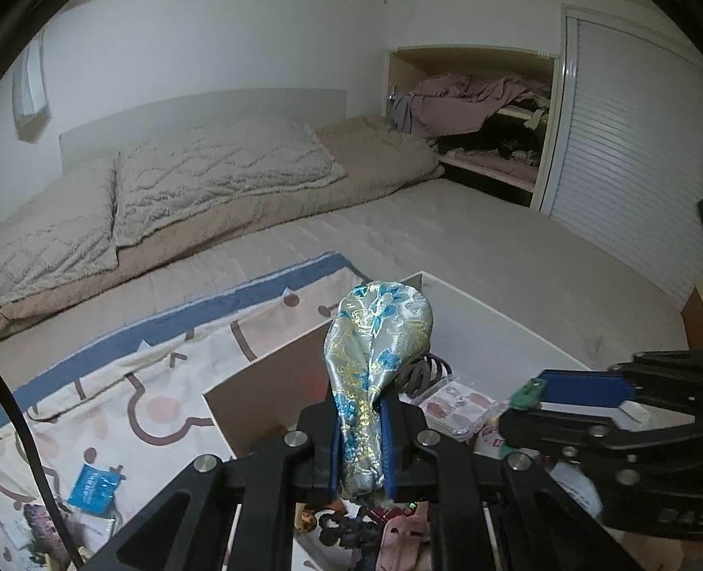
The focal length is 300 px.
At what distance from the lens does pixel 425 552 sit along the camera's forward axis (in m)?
0.139

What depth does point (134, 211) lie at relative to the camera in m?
0.548

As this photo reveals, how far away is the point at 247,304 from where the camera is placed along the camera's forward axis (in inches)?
17.75

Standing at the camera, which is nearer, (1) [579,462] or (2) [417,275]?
(1) [579,462]

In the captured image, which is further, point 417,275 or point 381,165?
point 381,165

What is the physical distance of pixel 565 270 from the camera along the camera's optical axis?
594 mm

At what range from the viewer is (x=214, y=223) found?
0.658 metres

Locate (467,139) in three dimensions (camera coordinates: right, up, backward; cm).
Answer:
(47.9, 62.9, -107.8)

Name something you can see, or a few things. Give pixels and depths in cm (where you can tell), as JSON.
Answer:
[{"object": "blue-and-gold brocade pouch", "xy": [381, 334], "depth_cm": 11.6}, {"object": "white box", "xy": [493, 315], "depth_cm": 27.5}, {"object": "patterned blanket", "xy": [137, 391], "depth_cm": 28.4}, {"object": "blue packet", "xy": [94, 487]}]

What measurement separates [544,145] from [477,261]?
54.4 cm

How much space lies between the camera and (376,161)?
3.147 ft

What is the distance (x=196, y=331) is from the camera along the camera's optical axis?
1.188 ft

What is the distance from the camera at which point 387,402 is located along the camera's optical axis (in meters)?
0.094

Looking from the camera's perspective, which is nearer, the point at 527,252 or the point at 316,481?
the point at 316,481

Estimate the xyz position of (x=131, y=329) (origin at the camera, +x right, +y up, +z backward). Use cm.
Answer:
(-36.9, -6.5, -39.2)

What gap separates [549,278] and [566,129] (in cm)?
54.0

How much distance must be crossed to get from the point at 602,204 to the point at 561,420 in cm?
96.5

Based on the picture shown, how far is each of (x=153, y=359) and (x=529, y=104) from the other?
1225 millimetres
